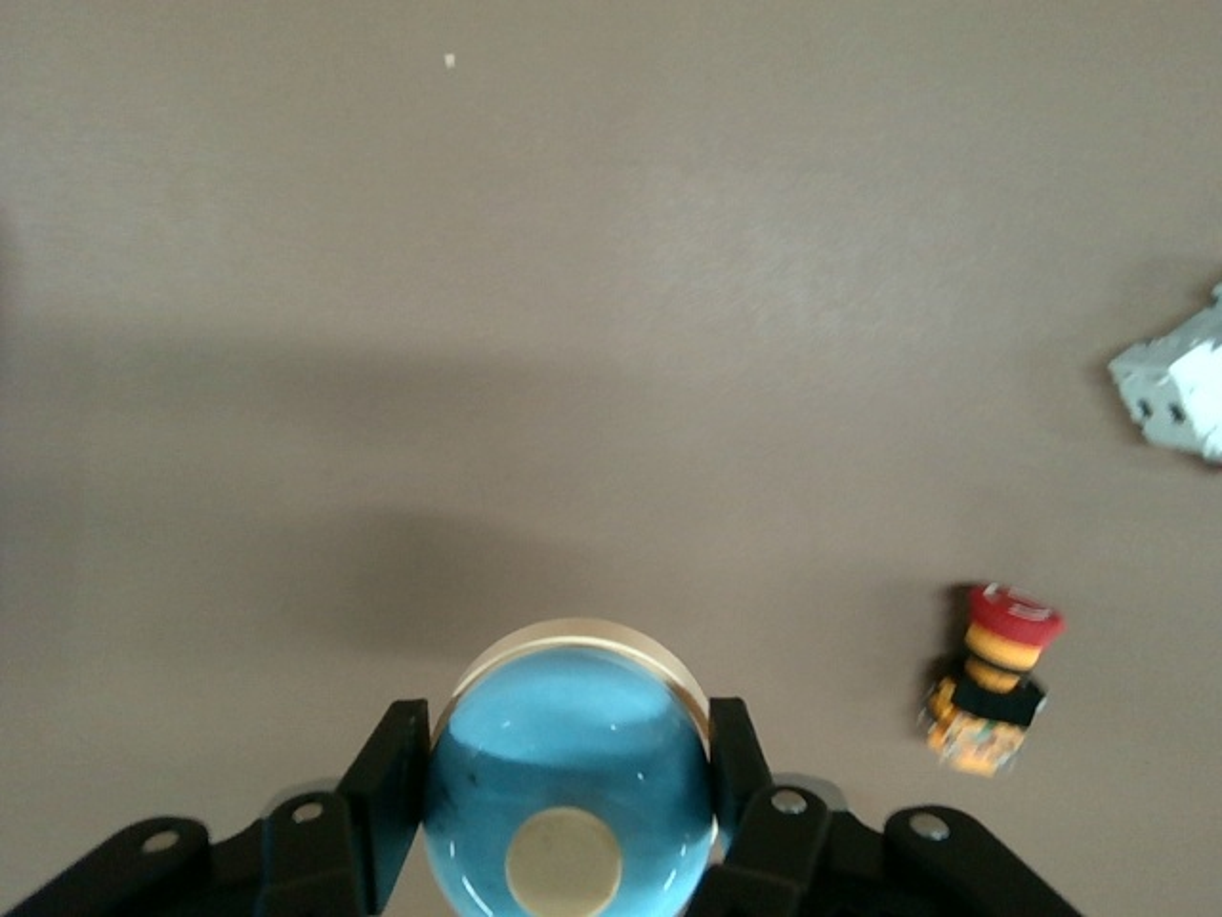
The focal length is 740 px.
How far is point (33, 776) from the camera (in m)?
0.337
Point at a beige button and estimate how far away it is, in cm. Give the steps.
Position in the image: (562, 864)
Endpoints: (506, 862), (621, 862)
Apparent size = 621 - 506 = 115 px
Actual size ≈ 2.0 cm
Depth = focal length * actual size / apparent size = 740 * 2.0 / 115 = 12.9 cm
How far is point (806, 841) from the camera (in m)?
0.103
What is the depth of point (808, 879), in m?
0.091
